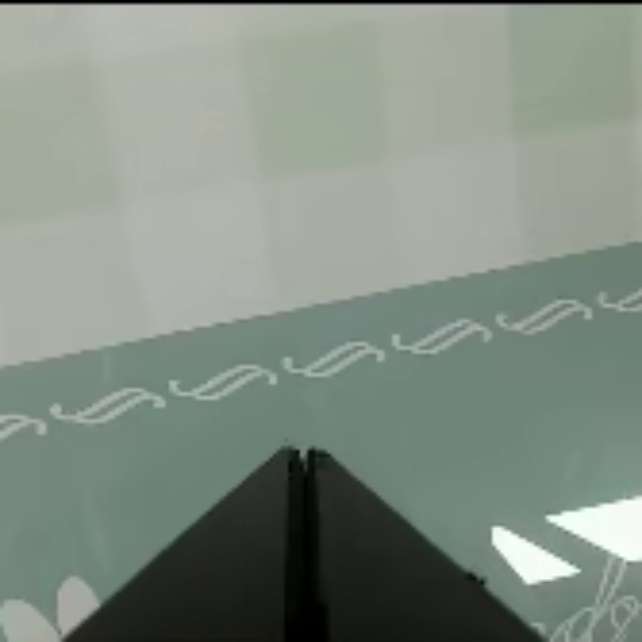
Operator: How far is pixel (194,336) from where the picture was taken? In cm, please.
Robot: Approximately 27.4 cm.
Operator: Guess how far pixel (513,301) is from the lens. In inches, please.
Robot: Approximately 11.6 in.
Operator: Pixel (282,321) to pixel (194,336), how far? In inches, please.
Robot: Approximately 1.1 in.
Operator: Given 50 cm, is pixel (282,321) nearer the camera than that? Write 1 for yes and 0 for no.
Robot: 1
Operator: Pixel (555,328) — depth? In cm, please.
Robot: Approximately 30.0 cm.
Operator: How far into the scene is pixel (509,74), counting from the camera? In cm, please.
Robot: Approximately 27.4 cm.
